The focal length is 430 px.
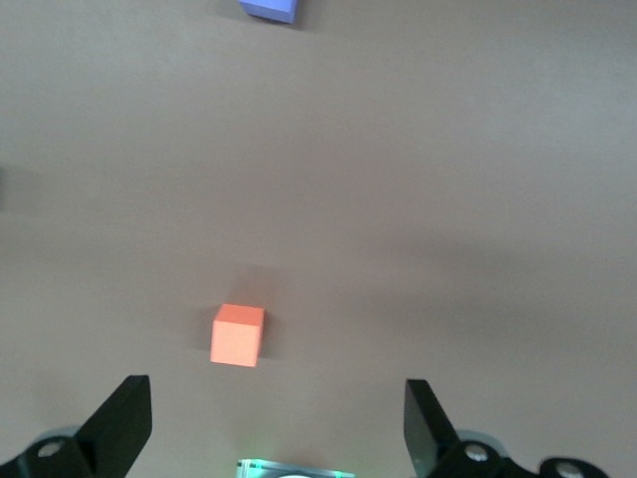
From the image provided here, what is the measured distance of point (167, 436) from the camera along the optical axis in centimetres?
70.2

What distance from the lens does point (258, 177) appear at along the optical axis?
0.588 meters

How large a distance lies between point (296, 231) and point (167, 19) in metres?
0.320

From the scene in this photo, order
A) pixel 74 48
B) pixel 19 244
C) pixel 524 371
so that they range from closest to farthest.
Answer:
pixel 74 48 → pixel 19 244 → pixel 524 371

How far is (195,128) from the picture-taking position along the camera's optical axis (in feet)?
1.866

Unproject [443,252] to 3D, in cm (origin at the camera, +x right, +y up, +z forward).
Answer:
(17.7, -2.0, 62.1)

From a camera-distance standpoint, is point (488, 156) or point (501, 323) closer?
point (488, 156)

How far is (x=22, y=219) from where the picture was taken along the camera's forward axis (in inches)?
23.60

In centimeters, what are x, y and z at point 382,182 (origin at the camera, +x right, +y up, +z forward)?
(8.8, 7.7, 59.2)

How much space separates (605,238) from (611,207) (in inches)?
1.79

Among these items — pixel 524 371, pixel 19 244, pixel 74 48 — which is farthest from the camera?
pixel 524 371

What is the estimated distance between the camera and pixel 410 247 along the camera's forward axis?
0.618 m

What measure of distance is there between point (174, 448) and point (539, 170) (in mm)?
703

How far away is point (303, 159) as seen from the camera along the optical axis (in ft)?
1.908

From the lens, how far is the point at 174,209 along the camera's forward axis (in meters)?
0.598

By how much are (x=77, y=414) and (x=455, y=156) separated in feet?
2.308

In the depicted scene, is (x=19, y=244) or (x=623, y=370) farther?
(x=623, y=370)

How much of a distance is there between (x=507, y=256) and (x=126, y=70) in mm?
578

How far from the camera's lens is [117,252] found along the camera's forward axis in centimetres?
61.5

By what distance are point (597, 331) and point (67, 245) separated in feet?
2.601

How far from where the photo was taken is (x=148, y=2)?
52.5 cm

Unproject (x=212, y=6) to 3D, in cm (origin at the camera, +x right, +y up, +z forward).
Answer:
(-13.2, 29.1, 52.8)
